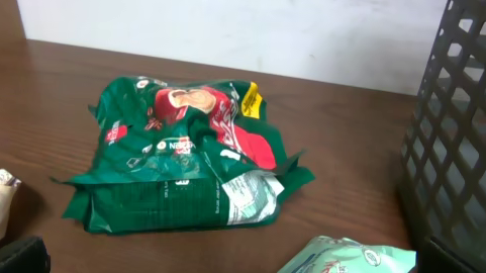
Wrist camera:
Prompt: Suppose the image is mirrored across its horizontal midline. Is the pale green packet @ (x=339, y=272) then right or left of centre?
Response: Right

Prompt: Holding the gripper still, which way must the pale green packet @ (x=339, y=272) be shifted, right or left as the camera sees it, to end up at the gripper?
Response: Left

